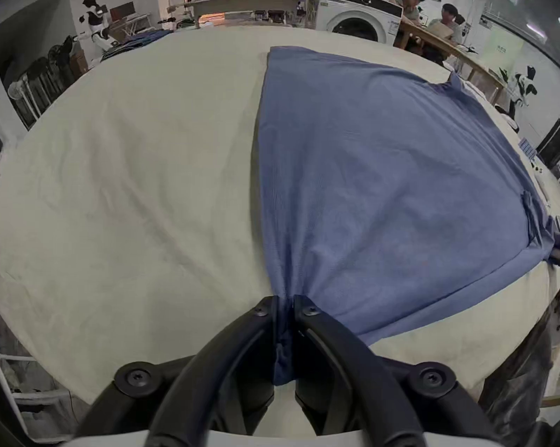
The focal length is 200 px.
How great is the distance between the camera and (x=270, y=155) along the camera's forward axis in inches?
7.31

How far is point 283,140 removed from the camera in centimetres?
19.5

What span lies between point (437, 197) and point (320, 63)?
28.7 centimetres

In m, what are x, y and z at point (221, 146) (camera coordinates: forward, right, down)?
(0.175, -0.056, -0.072)

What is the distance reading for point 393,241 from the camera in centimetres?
17.5

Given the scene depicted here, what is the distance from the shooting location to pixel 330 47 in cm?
37.9

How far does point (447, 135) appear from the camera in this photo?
0.242 m

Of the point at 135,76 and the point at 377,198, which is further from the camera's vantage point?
the point at 135,76

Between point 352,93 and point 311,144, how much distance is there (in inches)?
5.41

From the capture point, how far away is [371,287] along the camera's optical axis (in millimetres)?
157

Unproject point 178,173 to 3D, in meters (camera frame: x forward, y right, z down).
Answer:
(0.160, -0.091, -0.044)

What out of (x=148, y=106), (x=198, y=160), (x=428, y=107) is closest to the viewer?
(x=198, y=160)

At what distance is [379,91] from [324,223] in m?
0.263

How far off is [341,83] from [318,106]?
0.086 m

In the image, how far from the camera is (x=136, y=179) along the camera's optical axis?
0.509 feet

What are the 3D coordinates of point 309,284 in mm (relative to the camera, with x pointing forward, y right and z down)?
(152, 23, 48)

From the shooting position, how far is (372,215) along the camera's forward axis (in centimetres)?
18.1

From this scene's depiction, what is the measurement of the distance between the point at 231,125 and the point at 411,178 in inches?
8.63

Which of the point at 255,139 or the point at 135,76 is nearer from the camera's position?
the point at 255,139

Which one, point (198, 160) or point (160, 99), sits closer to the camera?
point (198, 160)

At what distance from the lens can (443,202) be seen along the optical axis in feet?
0.655

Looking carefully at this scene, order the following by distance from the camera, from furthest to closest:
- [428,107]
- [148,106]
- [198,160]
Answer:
[428,107] > [148,106] > [198,160]

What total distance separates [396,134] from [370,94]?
0.281 feet
